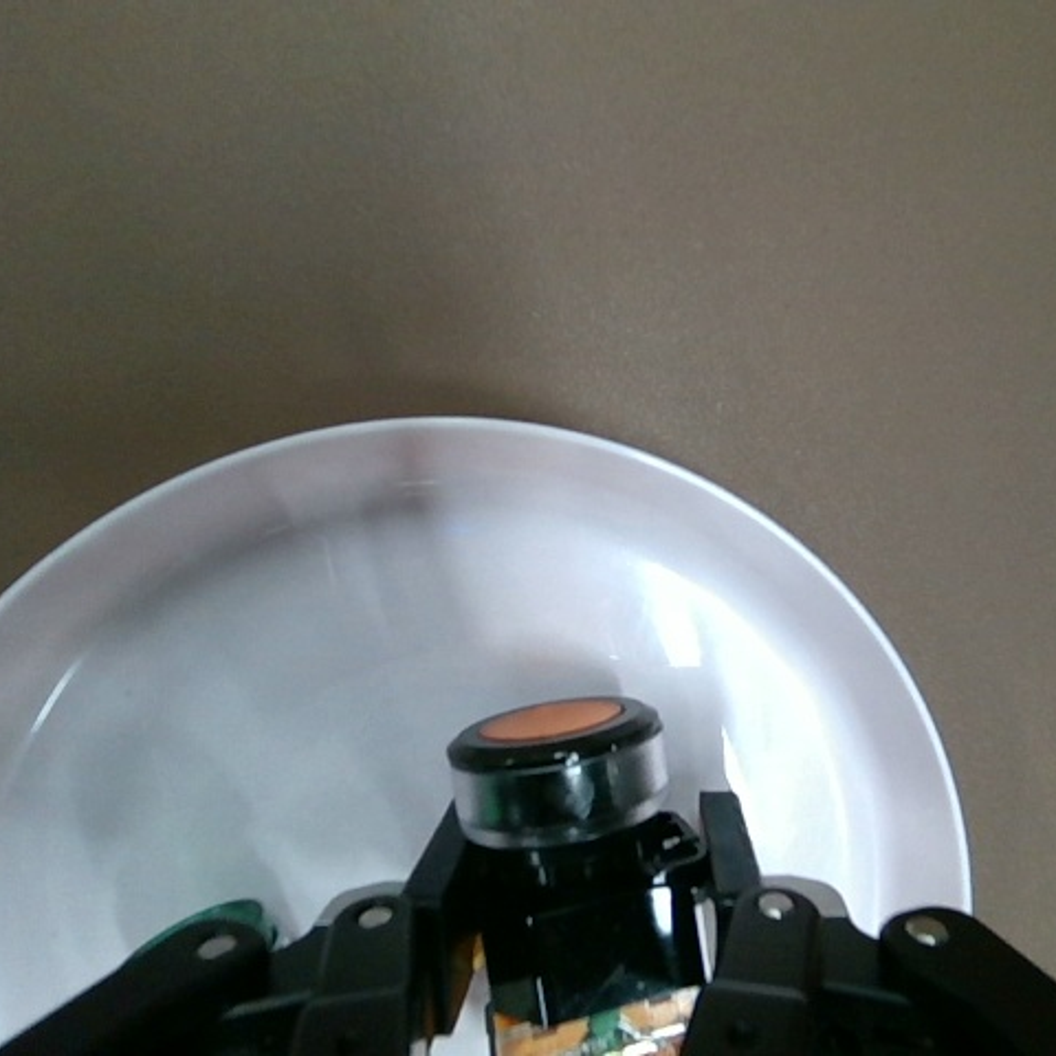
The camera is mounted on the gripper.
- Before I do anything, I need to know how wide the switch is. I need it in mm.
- 35 mm
